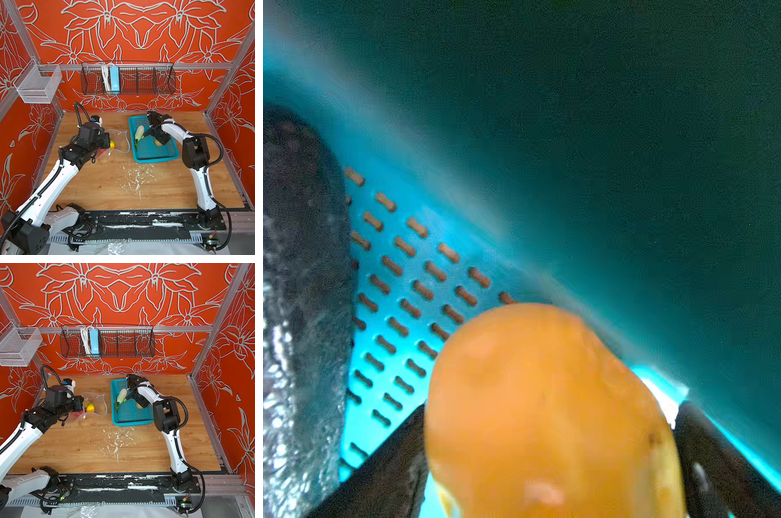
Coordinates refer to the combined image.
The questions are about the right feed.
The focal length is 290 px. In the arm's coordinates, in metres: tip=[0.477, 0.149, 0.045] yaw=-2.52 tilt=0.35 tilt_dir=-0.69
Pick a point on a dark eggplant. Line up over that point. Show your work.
Dark eggplant: at (264, 269)
Where the gripper would land: (553, 415)
Error right in the image ≈ -0.079 m
Error up in the image ≈ 0.046 m
Image right, in the arm's axes = (cos(yaw), sin(yaw)) = (cos(-2.52), sin(-2.52)) = (-0.813, -0.582)
Image up, in the arm's axes = (-sin(yaw), cos(yaw)) = (0.582, -0.813)
Move = error right * image right + error up * image up = -0.079 * (-0.813, -0.582) + 0.046 * (0.582, -0.813) = (0.091, 0.009) m
Target = tip + move = (0.477, 0.149) + (0.091, 0.009) = (0.568, 0.158) m
Length of the move = sqrt(0.091^2 + 0.009^2) = 0.091 m
Lined up before the move (within 0.02 m)? 0.091 >= 0.02, so no
